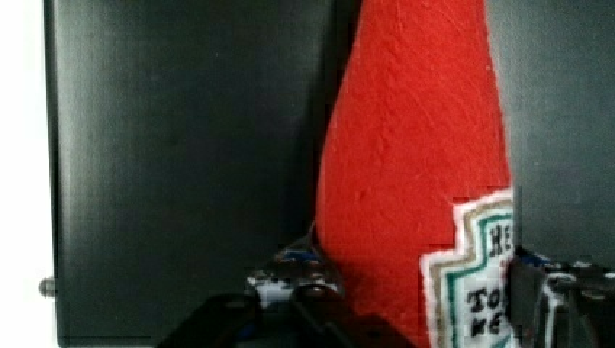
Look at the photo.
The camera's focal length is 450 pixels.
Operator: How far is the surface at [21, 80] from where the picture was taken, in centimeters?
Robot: I'd say 17.4 centimeters.
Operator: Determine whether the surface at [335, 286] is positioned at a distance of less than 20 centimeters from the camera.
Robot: Yep.
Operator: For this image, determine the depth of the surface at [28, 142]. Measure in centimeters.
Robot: Around 17.5 centimeters.
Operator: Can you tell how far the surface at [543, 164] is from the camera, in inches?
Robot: That's 7.2 inches.
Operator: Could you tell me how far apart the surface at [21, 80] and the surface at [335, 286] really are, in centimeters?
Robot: Just about 14.8 centimeters.
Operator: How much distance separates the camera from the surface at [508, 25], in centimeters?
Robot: Roughly 18.1 centimeters.
